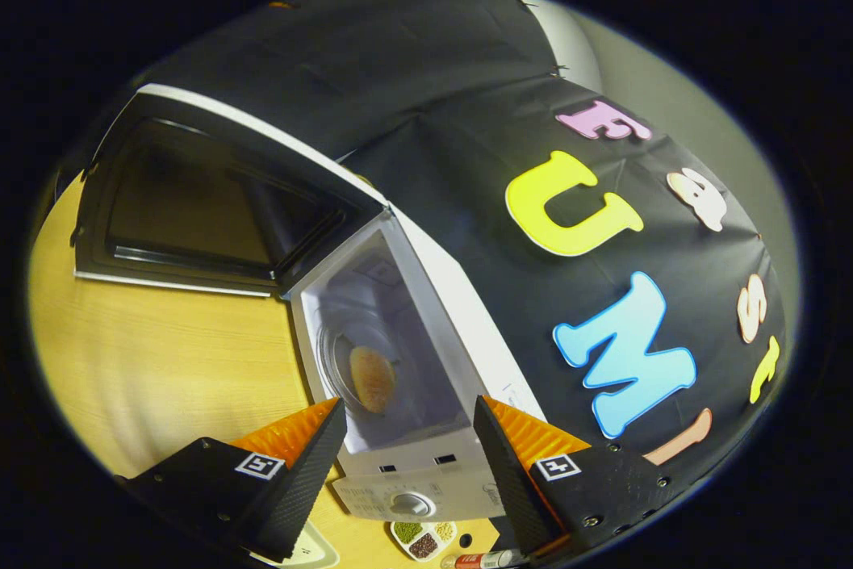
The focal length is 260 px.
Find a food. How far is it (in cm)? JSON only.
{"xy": [373, 378], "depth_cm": 33.5}
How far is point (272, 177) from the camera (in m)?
0.181
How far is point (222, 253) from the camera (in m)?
0.242
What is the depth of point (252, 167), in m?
0.159
